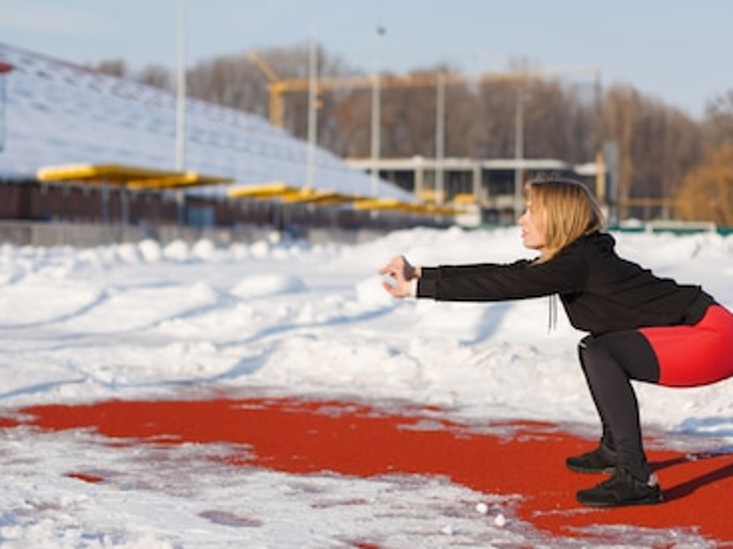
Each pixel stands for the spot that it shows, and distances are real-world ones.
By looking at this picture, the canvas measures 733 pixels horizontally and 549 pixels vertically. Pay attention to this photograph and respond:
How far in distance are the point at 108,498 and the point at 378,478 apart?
145 cm

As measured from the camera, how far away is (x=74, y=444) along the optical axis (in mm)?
7292

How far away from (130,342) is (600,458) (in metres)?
8.38

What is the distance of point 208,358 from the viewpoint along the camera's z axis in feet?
38.1

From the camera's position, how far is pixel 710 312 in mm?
5559

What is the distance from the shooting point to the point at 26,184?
37734mm

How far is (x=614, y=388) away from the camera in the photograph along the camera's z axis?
551 cm

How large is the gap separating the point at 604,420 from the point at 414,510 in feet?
3.56

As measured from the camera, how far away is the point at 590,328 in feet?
18.5

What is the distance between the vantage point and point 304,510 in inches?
213

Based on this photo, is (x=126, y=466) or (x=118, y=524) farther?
(x=126, y=466)

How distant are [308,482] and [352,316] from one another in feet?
32.0

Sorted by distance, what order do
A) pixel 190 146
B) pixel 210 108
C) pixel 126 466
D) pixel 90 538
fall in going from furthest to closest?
pixel 210 108
pixel 190 146
pixel 126 466
pixel 90 538

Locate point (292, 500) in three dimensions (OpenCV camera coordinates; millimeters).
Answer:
(-353, 1082, 5637)

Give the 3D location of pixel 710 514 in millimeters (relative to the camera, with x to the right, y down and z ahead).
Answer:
(1575, 1099, 5337)

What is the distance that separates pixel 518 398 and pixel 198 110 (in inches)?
2418

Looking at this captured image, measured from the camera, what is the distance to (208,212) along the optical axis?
47.6 metres

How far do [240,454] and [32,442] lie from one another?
1358 millimetres

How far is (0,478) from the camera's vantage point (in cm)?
603

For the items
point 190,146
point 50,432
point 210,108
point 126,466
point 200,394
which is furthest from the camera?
point 210,108

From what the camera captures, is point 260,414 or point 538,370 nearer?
point 260,414

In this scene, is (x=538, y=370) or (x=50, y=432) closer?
(x=50, y=432)

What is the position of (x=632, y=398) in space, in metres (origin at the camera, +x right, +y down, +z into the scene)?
(1.25, 0.58, 5.49)
